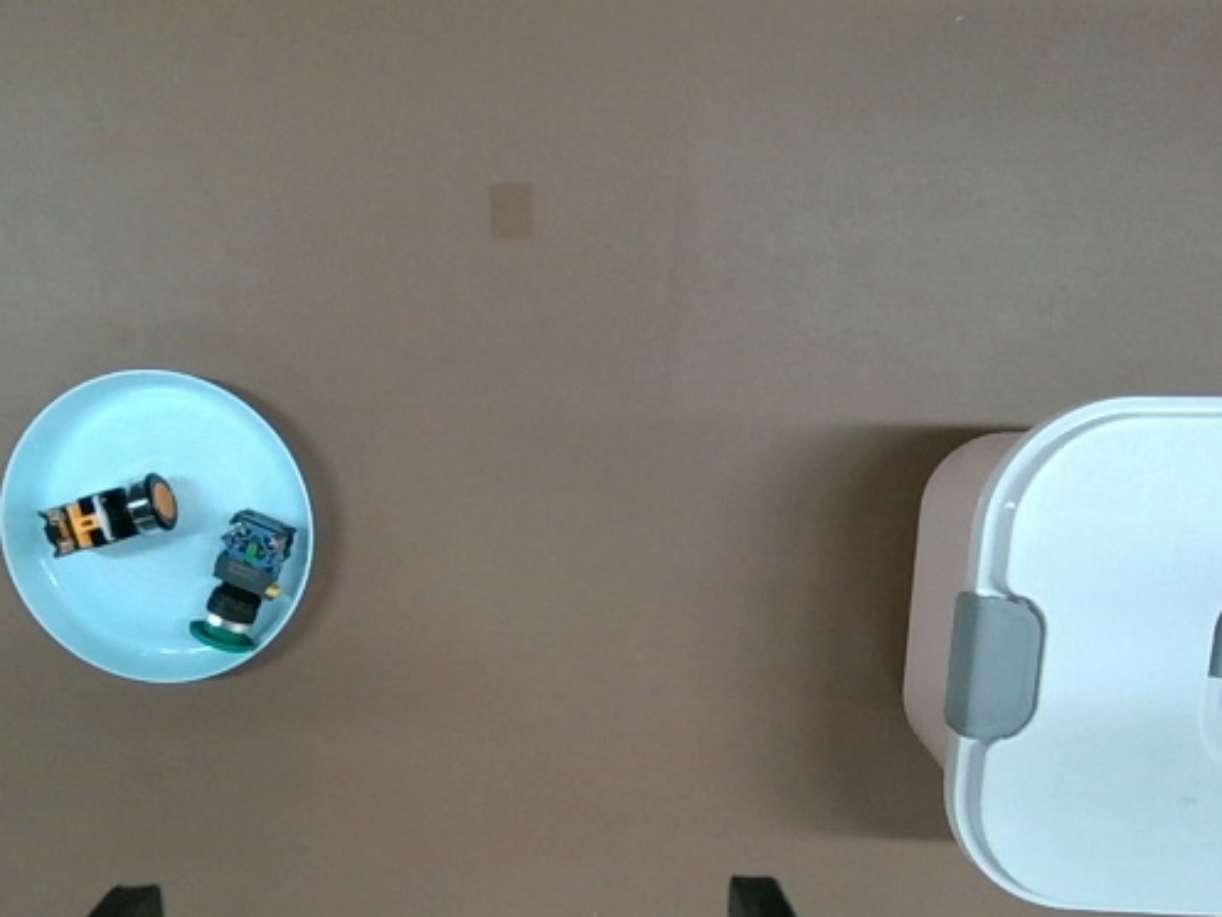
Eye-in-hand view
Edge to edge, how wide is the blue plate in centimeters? About 18.7 centimetres.
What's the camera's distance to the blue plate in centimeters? About 57.7 centimetres.
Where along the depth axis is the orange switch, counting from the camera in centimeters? About 53.4 centimetres.
